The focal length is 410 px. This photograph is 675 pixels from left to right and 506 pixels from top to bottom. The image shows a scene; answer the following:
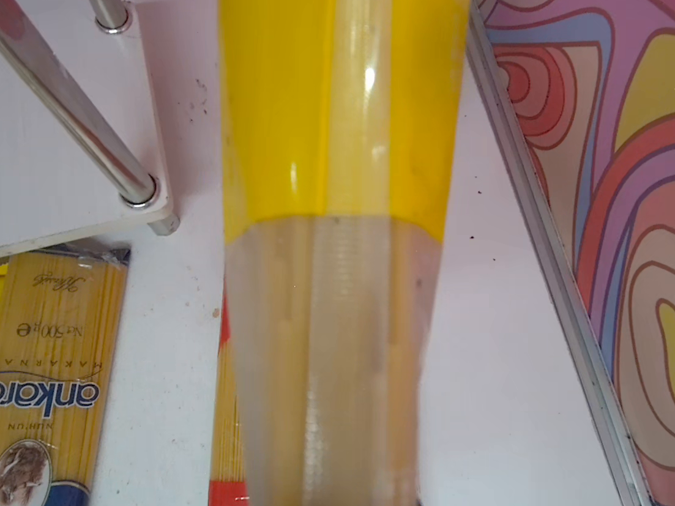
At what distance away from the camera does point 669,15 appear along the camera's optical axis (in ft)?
1.03

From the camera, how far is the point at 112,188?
313 millimetres

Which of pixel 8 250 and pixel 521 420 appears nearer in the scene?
pixel 8 250

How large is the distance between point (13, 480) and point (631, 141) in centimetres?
54.6

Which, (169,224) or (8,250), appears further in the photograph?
(169,224)

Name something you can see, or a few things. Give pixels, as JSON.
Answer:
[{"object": "yellow-and-clear bag", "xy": [338, 137]}]

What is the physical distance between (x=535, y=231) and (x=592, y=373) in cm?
14.8

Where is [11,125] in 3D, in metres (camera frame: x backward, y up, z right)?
(-0.319, 0.095, -0.260)

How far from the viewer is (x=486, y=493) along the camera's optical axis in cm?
35.0

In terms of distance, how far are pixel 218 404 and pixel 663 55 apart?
0.43 meters

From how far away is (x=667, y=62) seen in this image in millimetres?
321

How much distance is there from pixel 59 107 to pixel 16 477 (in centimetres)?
24.8

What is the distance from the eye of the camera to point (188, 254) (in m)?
0.37

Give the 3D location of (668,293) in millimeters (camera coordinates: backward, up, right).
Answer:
(-351, -32, 276)

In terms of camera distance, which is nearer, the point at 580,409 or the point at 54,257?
the point at 54,257

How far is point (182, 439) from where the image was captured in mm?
332

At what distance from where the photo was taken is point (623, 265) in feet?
1.29

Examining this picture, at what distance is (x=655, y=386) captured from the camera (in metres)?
0.38
